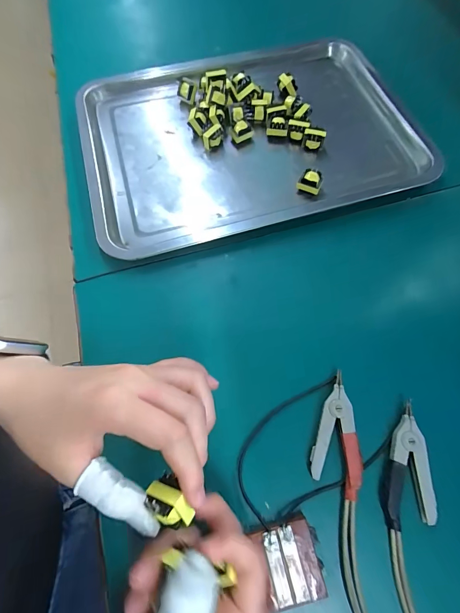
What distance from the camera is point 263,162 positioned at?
0.39 meters

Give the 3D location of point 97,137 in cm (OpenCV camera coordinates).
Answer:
(-16.5, -20.9, 40.9)

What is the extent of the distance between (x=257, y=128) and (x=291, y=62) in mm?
125

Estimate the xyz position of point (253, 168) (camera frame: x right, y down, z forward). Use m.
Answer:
(0.027, -0.162, 0.387)

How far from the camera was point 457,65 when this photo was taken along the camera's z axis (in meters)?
1.16

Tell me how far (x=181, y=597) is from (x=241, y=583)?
0.06 meters

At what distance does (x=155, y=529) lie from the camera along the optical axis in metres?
0.18

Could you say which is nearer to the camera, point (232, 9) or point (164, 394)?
point (164, 394)

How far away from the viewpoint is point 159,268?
13.60 inches

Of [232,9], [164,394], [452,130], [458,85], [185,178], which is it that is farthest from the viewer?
[452,130]

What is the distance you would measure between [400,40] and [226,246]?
132.0cm

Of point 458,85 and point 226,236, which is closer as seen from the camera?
point 226,236

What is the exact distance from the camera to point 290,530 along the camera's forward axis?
0.24m

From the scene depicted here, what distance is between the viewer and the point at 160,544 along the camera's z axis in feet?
0.63

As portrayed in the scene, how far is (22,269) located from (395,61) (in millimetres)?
2358

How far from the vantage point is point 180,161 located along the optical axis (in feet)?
1.30

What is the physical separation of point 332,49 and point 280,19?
3.154ft

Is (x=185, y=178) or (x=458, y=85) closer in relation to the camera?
(x=185, y=178)

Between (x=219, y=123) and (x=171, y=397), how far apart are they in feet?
1.10

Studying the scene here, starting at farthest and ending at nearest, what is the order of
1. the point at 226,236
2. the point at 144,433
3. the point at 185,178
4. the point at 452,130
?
the point at 452,130 → the point at 185,178 → the point at 226,236 → the point at 144,433

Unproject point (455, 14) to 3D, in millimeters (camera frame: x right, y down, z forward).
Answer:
(703, -913, 1031)

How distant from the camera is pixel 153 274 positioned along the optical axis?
34.7cm

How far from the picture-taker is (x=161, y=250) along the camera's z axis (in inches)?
12.92
